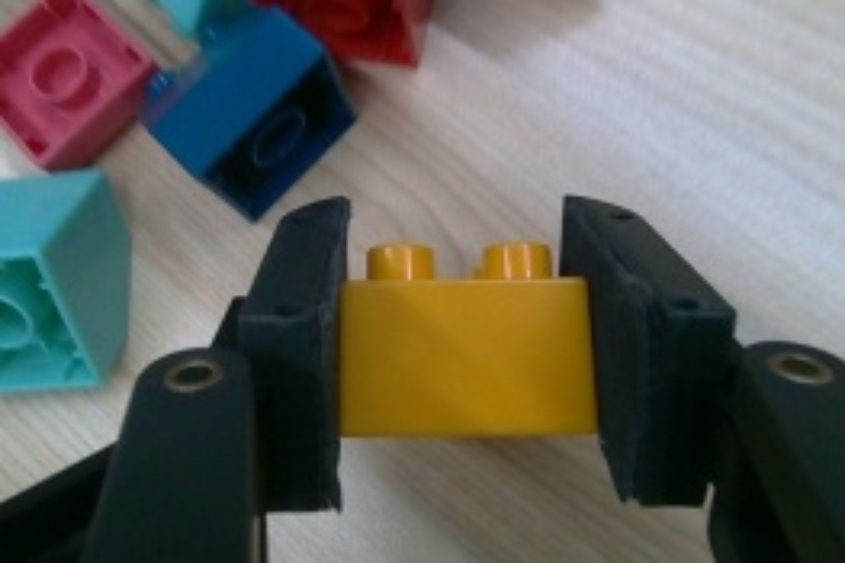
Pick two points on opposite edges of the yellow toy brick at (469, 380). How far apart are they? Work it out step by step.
Actual size ≈ 1.9 cm
Endpoints: (469, 281), (469, 435)
Size in the image = 435 - 281 = 154 px
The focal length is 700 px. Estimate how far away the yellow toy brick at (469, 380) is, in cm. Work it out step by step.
Distance = focal length × actual size / size in the image = 700 × 1.9 / 154 = 8.6 cm
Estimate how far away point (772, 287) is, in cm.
13.0
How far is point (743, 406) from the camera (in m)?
0.07
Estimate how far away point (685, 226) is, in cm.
13.5
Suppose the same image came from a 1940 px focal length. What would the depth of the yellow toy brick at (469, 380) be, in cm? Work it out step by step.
Distance = focal length × actual size / size in the image = 1940 × 1.9 / 154 = 23.9 cm
